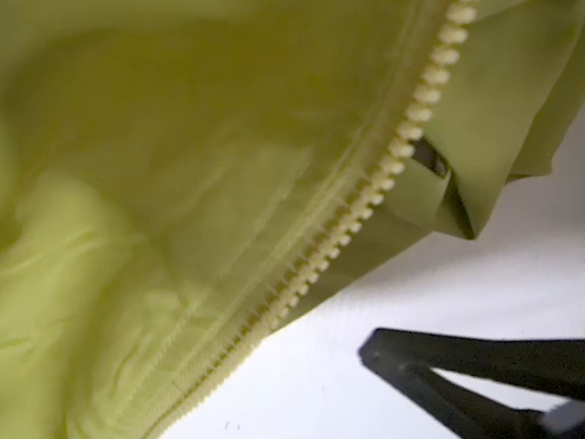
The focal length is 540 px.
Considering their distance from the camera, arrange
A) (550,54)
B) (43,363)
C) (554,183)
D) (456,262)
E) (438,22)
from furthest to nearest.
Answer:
(554,183)
(456,262)
(550,54)
(43,363)
(438,22)

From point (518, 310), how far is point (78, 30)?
28.2cm

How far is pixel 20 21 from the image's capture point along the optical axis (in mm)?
123

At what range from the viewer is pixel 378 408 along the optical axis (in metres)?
0.296

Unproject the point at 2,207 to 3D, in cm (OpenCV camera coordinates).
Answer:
(-7.9, -0.2, 13.2)

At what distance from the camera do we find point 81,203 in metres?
0.134

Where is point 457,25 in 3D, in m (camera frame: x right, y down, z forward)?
(0.031, -0.037, 0.121)

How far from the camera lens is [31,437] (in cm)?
16.5

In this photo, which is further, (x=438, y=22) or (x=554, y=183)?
(x=554, y=183)

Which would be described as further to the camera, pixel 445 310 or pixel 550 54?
pixel 445 310

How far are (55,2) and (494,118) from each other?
0.157 metres

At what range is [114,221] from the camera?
0.135 m

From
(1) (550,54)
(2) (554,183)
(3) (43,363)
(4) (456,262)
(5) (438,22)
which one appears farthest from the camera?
(2) (554,183)

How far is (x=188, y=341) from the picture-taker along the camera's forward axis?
12.9 centimetres

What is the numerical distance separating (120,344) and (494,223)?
214 millimetres

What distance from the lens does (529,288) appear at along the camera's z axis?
0.339 m

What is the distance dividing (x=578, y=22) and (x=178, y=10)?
15.9cm

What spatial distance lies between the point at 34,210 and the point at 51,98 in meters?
0.029

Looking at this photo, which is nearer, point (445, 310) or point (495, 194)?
point (495, 194)

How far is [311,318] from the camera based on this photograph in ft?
0.808

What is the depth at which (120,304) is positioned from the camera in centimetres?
13.6

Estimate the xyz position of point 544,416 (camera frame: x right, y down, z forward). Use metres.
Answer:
(0.079, 0.061, 0.223)

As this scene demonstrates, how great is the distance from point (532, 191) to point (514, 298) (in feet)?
0.185
